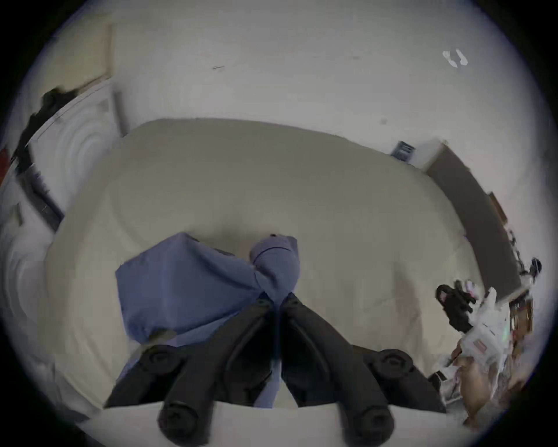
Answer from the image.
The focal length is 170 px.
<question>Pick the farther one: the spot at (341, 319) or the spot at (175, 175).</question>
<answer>The spot at (175, 175).</answer>
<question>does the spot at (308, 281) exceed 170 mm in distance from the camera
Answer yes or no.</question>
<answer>Yes.</answer>
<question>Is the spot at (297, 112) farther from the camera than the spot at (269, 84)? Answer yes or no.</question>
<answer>Yes.</answer>
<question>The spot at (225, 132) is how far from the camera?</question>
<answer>621 mm.</answer>
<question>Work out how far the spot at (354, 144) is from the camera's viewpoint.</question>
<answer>817 mm.</answer>
